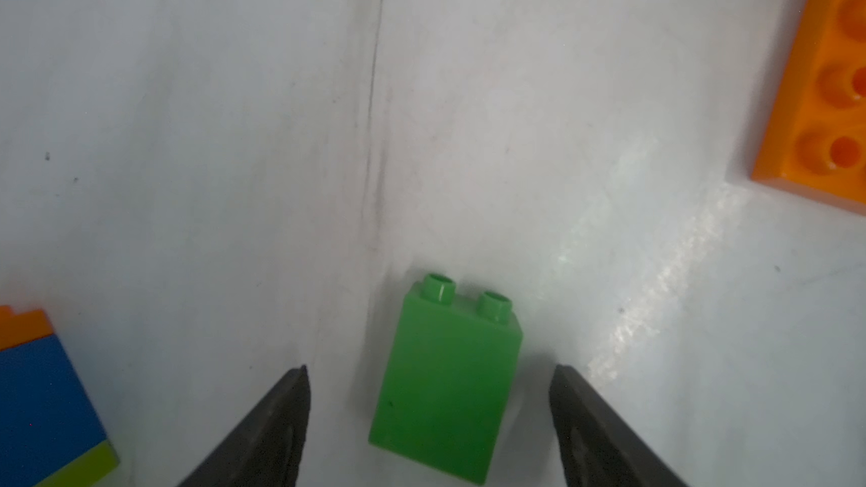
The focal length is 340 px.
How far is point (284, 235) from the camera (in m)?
0.108
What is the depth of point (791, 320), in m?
0.091
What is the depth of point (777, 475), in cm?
9.1
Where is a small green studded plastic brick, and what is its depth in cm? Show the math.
Location: (451, 371)
Opposite edges: (389, 360), (508, 393)
Size in pixels = sqrt((508 - 389)**2 + (393 - 360)**2) = 123 px
Physical size ~ 3.1 cm
Distance = focal length * physical size / size in pixels = 340 * 3.1 / 123 = 8.6 cm
